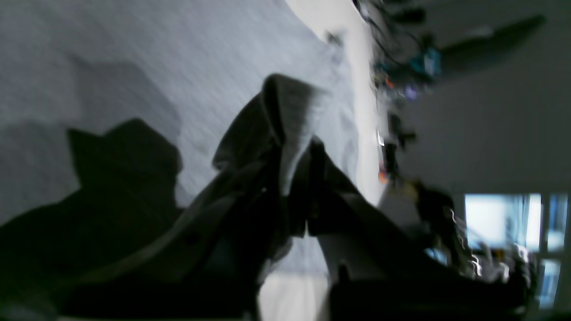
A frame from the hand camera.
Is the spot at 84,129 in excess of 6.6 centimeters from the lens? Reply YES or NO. YES
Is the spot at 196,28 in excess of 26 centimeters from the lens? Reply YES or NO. NO
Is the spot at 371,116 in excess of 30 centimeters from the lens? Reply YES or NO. YES
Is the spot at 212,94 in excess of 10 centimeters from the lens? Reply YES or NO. YES
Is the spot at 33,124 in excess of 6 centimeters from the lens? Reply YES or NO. YES
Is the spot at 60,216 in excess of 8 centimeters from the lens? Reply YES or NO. YES
